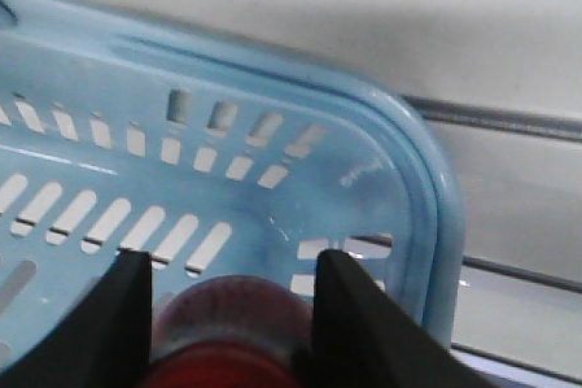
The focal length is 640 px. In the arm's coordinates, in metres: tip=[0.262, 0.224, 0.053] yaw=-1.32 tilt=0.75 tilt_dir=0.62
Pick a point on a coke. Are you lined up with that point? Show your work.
Coke: at (226, 384)
Spot straight below the gripper: (232, 295)
Gap right in the image ≈ 0.007 m
Gap up in the image ≈ -0.014 m
Image right, in the arm's axes = (cos(yaw), sin(yaw)) = (cos(-1.32), sin(-1.32)) = (0.248, -0.969)
Image up, in the arm's axes = (-sin(yaw), cos(yaw)) = (0.969, 0.248)
Move = gap right · image right + gap up · image up = 0.007 · (0.248, -0.969) + (-0.014) · (0.969, 0.248) = (-0.012, -0.010) m
Goal = tip + move = (0.262, 0.224) + (-0.012, -0.010) = (0.250, 0.214) m
Length of the move = √((-0.012)² + (-0.010)²) = 0.016 m
Lined up (within 0.02 m)? 0.016 < 0.02, so yes
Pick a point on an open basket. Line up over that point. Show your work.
Open basket: at (389, 152)
Spot straight below the gripper: (232, 295)
Gap right in the image ≈ 0.028 m
Gap up in the image ≈ 0.040 m
Image right, in the arm's axes = (cos(yaw), sin(yaw)) = (cos(-1.32), sin(-1.32)) = (0.248, -0.969)
Image up, in the arm's axes = (-sin(yaw), cos(yaw)) = (0.969, 0.248)
Move = gap right · image right + gap up · image up = 0.028 · (0.248, -0.969) + 0.040 · (0.969, 0.248) = (0.046, -0.017) m
Goal = tip + move = (0.262, 0.224) + (0.046, -0.017) = (0.308, 0.207) m
Length of the move = √(0.046² + (-0.017)²) = 0.049 m
Lined up before moving (within 0.02 m)? 0.049 ≥ 0.02, so no
